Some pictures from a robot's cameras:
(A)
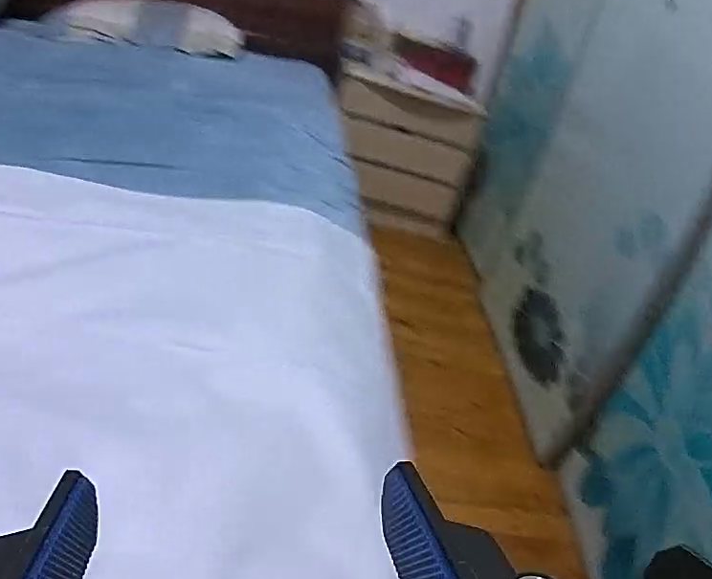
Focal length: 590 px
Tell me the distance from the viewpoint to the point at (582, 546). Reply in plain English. 1037 millimetres.
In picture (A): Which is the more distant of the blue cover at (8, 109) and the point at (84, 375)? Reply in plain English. The blue cover at (8, 109), by depth.
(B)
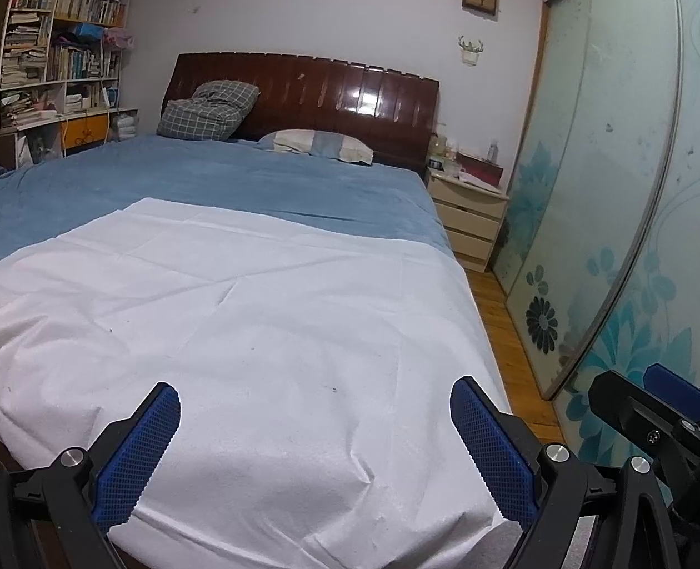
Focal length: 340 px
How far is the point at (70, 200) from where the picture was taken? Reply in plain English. It's about 639 millimetres away.
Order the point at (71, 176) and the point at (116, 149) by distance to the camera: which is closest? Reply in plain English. Looks like the point at (71, 176).
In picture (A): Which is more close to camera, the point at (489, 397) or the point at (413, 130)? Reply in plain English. The point at (489, 397) is nearer the lens.
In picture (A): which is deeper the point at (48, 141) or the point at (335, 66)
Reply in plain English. The more distant is the point at (335, 66).
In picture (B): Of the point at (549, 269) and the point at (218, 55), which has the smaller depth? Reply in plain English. I'd say the point at (549, 269).
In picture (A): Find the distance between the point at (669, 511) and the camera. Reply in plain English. The point at (669, 511) sits about 848 millimetres away.
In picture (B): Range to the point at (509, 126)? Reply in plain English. Estimated at 1747 millimetres.
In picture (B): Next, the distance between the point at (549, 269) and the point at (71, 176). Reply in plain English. Roughly 1884 millimetres.
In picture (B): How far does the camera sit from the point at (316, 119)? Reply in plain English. Looks like 1757 millimetres.
